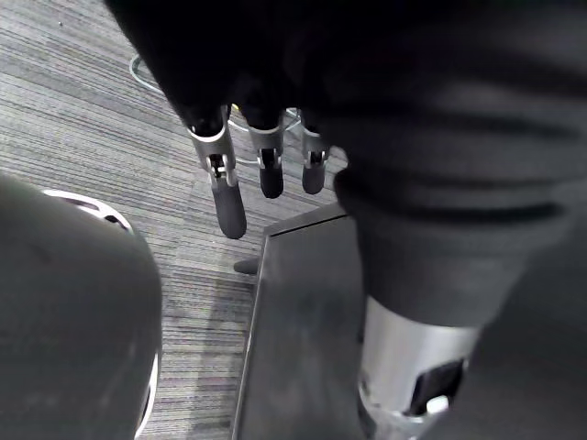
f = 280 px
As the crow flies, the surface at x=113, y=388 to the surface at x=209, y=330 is 49.7 cm.
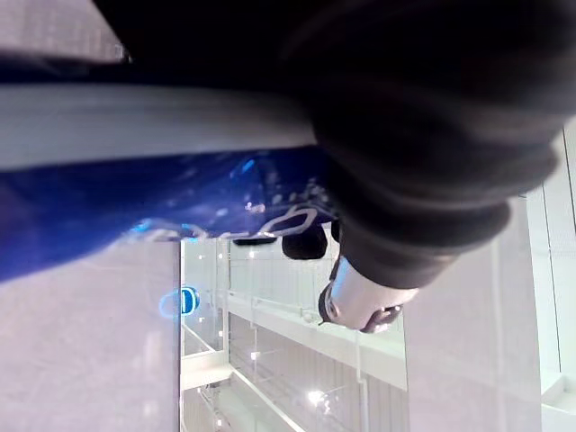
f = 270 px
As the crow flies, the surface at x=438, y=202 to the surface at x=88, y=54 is 50.2 cm.
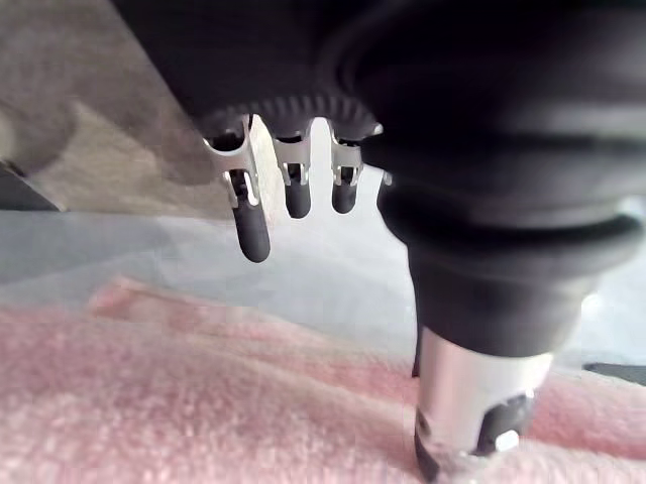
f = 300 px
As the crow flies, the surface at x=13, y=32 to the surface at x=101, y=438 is 14.5 cm.
